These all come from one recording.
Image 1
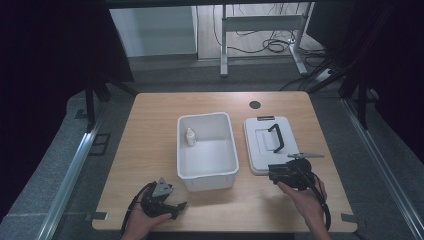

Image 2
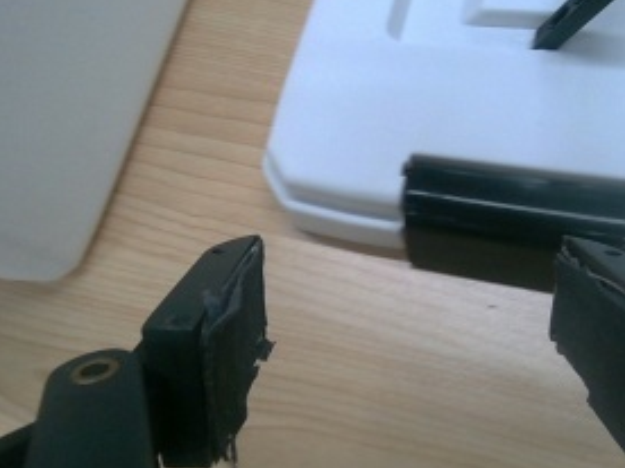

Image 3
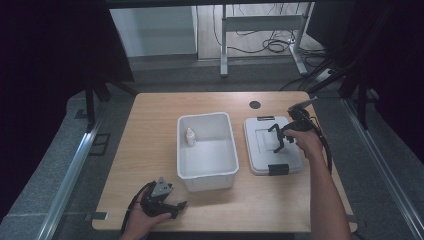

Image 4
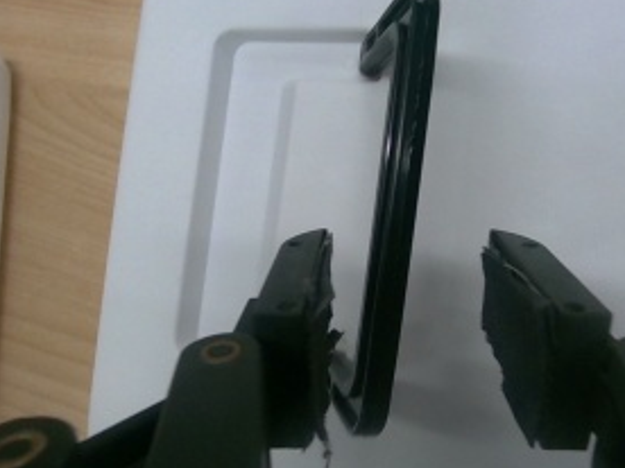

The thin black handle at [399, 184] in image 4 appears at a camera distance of 95 millimeters.
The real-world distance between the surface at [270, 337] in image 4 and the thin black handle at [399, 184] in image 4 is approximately 39 millimeters.
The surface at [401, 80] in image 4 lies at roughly 88 millimeters from the camera.
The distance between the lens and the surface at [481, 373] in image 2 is 151 millimeters.
